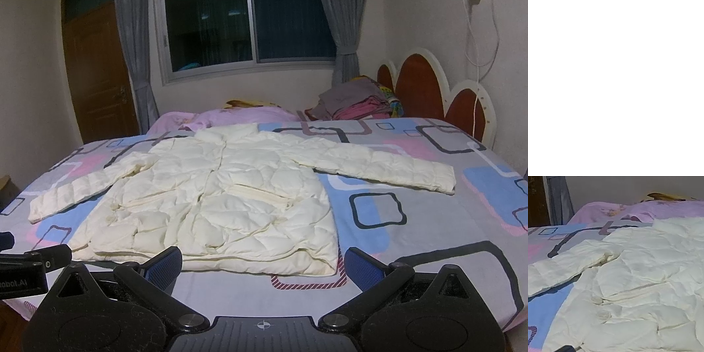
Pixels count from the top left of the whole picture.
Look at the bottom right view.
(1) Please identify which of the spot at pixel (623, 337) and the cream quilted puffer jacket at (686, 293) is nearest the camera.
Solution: The spot at pixel (623, 337).
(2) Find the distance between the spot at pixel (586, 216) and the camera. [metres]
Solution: 1.525 metres.
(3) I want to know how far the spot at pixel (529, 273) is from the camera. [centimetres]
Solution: 65.4 centimetres.
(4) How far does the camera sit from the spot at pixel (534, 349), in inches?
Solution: 16.2 inches.
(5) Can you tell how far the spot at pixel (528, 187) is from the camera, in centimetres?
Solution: 234.7 centimetres.
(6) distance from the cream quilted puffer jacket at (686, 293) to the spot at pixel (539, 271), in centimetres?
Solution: 39.0 centimetres.
